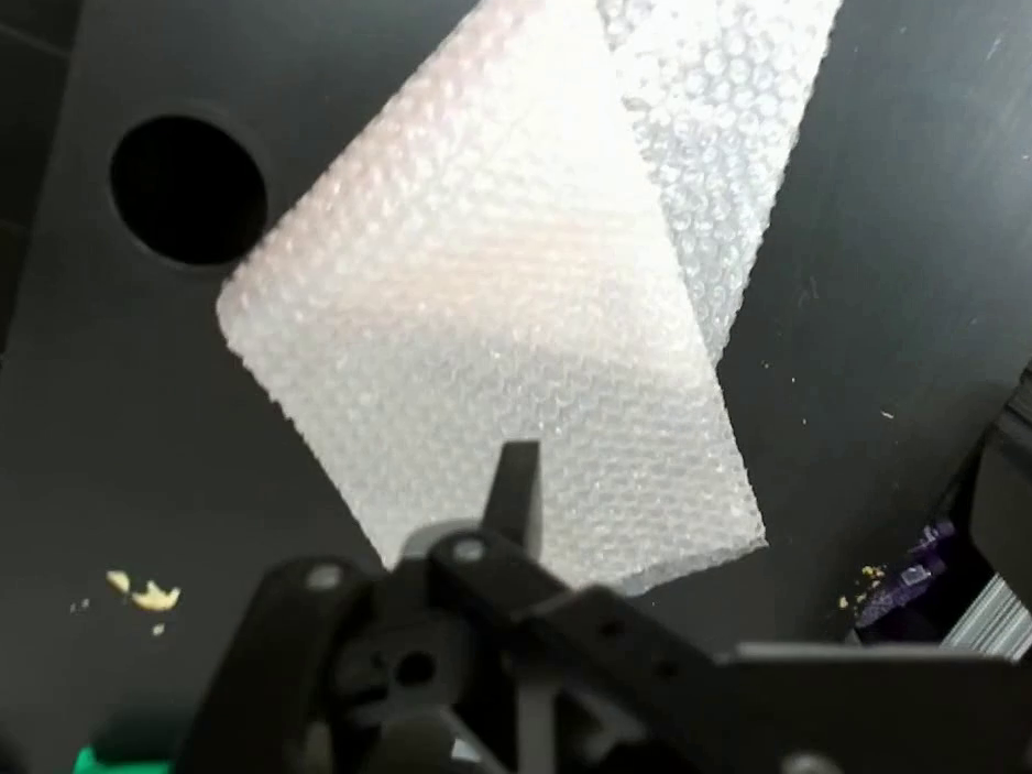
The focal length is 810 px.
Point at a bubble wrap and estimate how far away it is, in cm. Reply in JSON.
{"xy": [453, 307], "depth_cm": 40.3}
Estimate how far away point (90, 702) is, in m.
0.49
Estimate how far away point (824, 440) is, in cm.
45.6
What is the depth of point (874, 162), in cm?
40.2
